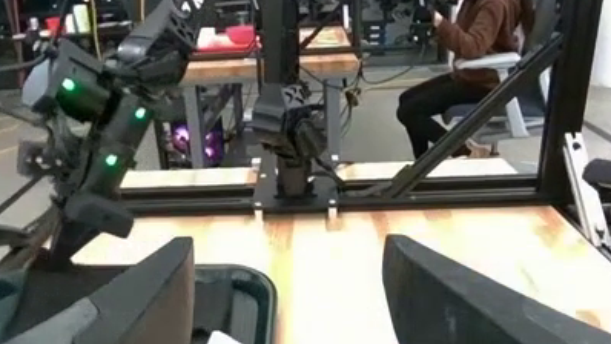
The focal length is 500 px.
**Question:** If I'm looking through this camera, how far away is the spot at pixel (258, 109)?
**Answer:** around 69.3 cm

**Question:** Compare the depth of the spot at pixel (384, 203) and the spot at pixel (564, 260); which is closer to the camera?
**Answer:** the spot at pixel (564, 260)

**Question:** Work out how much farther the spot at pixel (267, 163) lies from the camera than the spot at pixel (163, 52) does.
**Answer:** around 33.7 cm

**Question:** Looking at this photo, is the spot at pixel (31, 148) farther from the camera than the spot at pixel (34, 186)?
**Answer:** no

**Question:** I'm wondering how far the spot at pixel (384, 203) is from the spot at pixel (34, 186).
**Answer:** around 291.2 cm

